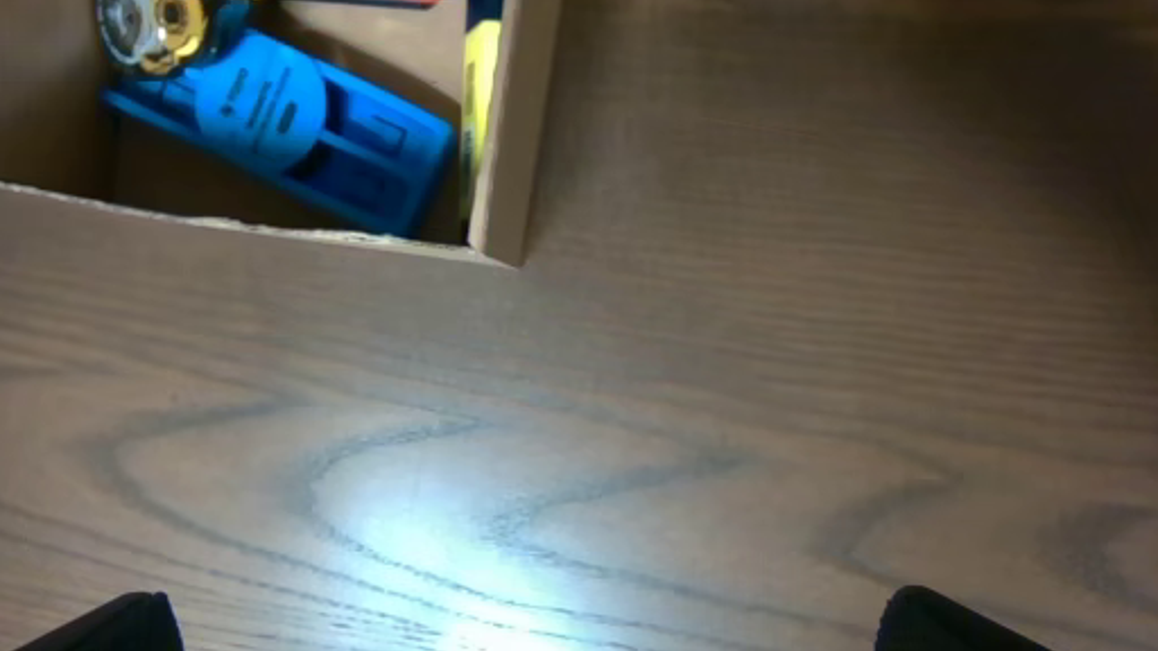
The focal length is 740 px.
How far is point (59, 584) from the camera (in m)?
0.35
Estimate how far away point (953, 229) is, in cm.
29.2
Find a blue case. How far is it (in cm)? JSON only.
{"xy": [270, 107], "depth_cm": 28.6}
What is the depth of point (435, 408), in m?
0.32
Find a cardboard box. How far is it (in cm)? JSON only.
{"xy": [10, 127], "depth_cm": 26.4}
